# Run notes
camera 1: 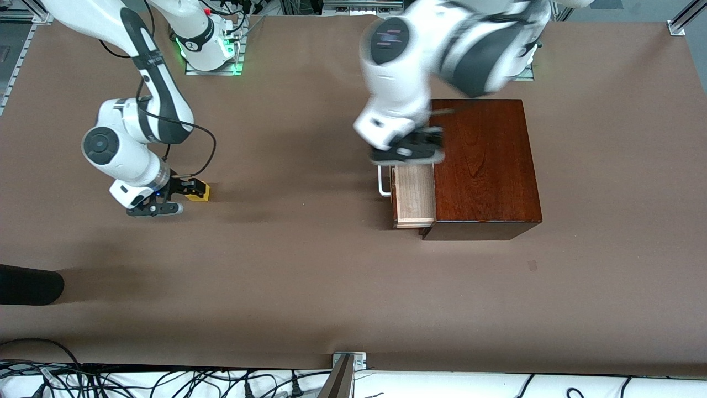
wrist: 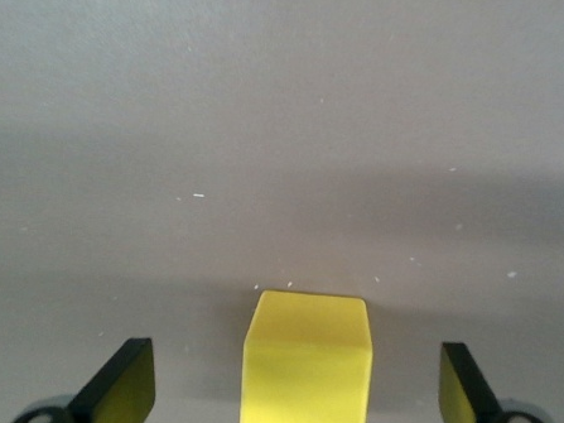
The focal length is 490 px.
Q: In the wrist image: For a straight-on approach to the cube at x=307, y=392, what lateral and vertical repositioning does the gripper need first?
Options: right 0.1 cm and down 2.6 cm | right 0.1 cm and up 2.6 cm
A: right 0.1 cm and down 2.6 cm
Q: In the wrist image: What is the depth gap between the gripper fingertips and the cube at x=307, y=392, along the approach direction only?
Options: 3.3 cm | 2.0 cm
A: 2.0 cm
